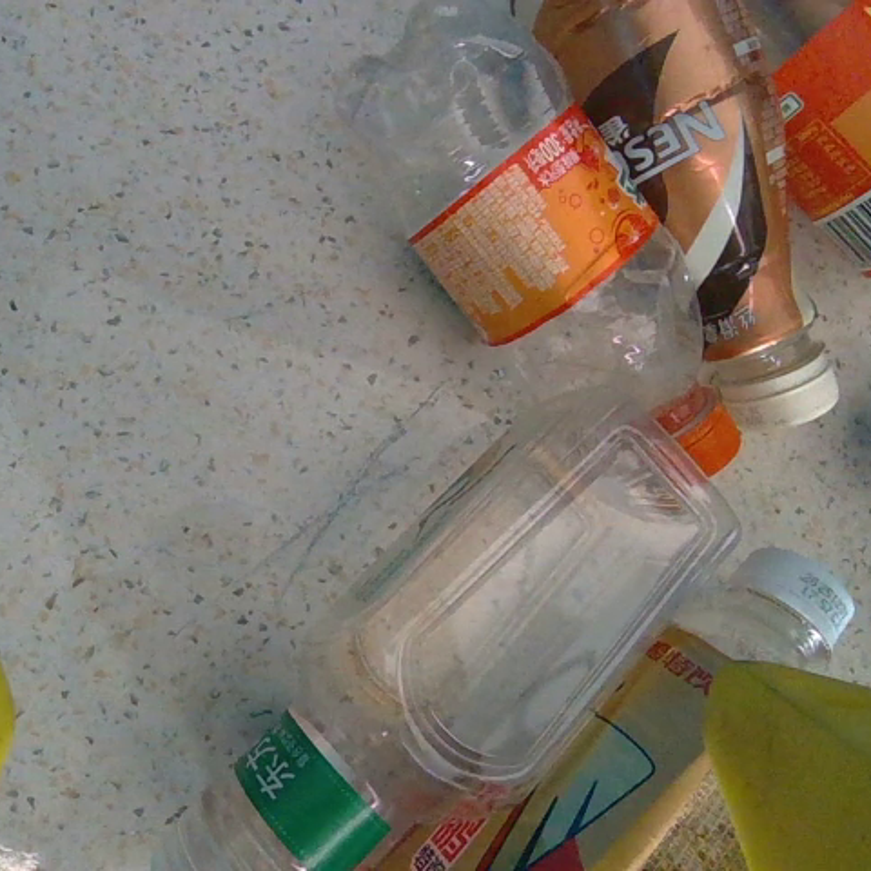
Question: Should the camera swing left or right to bring the brown Nescafe bottle located at (666, 73) toward the centre of the view?
[A] right
[B] left
Answer: [A] right

Question: Would packing the brown Nescafe bottle located at (666, 73) away shrink the tally of items right of the gripper in the camera's view?
[A] yes
[B] no
Answer: [A] yes

Question: Seen from the camera, would moving rightward make the gripper's sideways miss of the orange cap located at (699, 421) worse?
[A] no
[B] yes
Answer: [A] no

